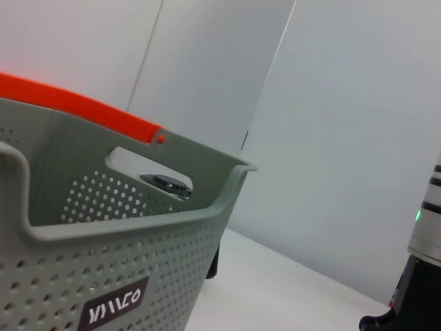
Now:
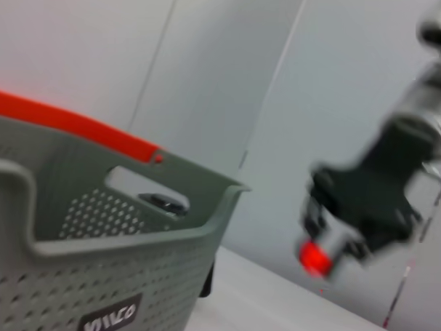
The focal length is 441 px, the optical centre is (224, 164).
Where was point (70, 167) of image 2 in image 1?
[69, 149]
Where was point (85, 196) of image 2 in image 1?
[85, 177]
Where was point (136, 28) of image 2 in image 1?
[134, 3]
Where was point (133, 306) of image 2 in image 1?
[138, 290]
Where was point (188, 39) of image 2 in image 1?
[188, 14]
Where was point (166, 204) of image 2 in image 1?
[168, 184]
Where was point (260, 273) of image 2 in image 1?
[264, 253]
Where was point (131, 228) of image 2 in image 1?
[134, 210]
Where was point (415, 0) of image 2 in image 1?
out of view
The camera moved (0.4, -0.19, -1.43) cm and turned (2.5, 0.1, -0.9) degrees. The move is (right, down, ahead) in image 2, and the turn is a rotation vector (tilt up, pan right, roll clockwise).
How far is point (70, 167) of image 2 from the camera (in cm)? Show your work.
Match in image 1: (69, 149)
Lens distortion: small
Corrected for the turn = (69, 149) rotated by (-2.5, -0.1, 0.9) degrees = (68, 166)
Disparity in x = 68 − 70 = -2 px, too small to triangulate
Depth by eye ≈ 51.2 cm
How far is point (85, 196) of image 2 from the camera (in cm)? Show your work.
Match in image 1: (85, 177)
Lens distortion: small
Corrected for the turn = (85, 177) rotated by (-2.5, -0.1, 0.9) degrees = (84, 194)
Disparity in y = 194 − 196 = -2 px, too small to triangulate
Depth by eye ≈ 50.9 cm
